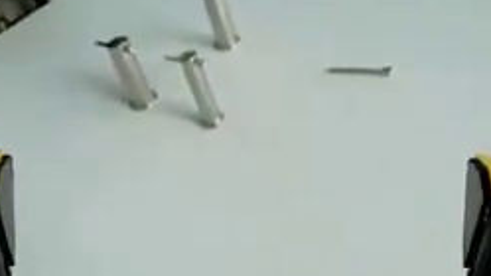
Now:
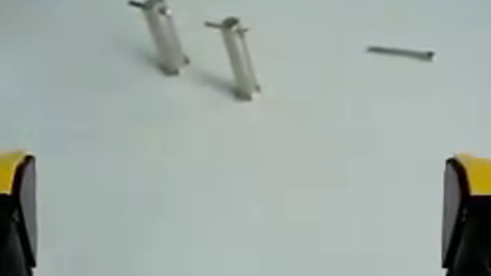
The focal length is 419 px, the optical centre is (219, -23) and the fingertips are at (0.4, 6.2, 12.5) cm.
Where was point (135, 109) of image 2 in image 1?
[105, 144]
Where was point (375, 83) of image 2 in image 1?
[339, 103]
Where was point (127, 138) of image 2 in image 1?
[99, 171]
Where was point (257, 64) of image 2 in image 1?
[217, 92]
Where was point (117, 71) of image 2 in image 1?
[88, 109]
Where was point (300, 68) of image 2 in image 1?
[263, 94]
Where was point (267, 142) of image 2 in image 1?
[232, 167]
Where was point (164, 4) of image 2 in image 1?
[128, 43]
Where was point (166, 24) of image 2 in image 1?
[131, 61]
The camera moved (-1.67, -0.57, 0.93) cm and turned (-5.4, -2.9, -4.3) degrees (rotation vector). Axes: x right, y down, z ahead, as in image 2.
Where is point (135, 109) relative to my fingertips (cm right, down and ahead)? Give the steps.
Match in image 1: (105, 144)
Lens distortion: too large to triangulate
Depth by eye ≈ 31.1 cm
Right of the camera ≈ -6.6 cm
Down from the camera ≈ 10.3 cm
From the fingertips = (right, down, depth) - fingertips = (-6.6, 10.3, 31.1) - (0.4, 6.2, 12.5) = (-7.0, 4.1, 18.6) cm
Between the fingers? no
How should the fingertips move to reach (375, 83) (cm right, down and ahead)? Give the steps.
Match in image 1: (339, 103)
Lens distortion: too large to triangulate
Depth by eye ≈ 27.4 cm
Right of the camera ≈ 11.0 cm
Down from the camera ≈ 7.5 cm
From the fingertips = (right, down, depth) - fingertips = (11.0, 7.5, 27.4) - (0.4, 6.2, 12.5) = (10.6, 1.3, 14.9) cm
Between the fingers? no
